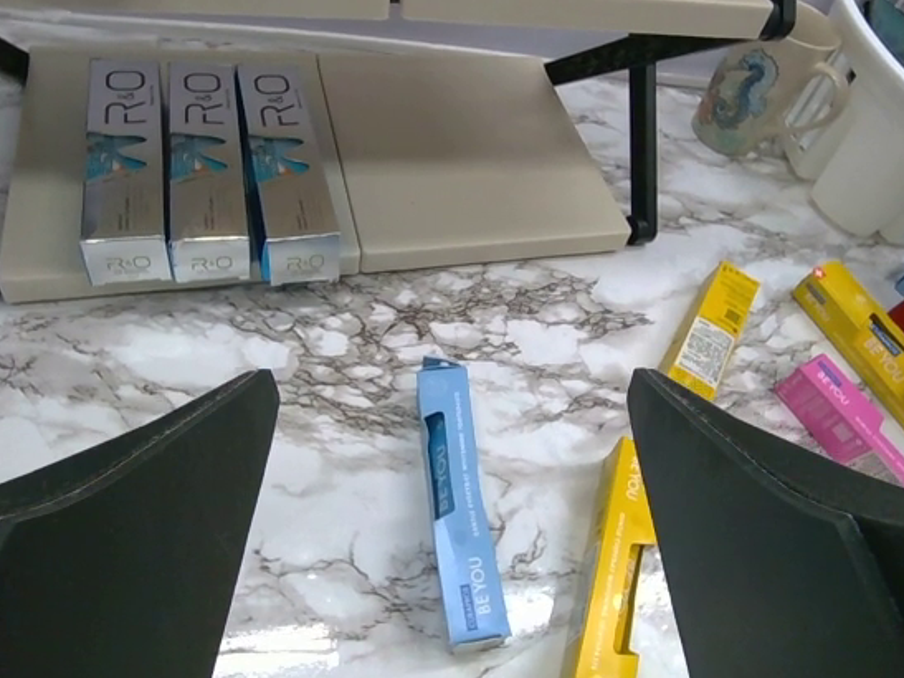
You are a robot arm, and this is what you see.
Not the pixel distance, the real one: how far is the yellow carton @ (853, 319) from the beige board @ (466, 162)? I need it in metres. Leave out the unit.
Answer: 0.351
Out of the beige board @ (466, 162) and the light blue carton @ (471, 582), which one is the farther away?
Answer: beige board
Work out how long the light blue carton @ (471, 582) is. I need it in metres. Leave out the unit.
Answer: 0.169
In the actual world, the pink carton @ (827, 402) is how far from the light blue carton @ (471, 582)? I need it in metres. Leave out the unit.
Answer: 0.305
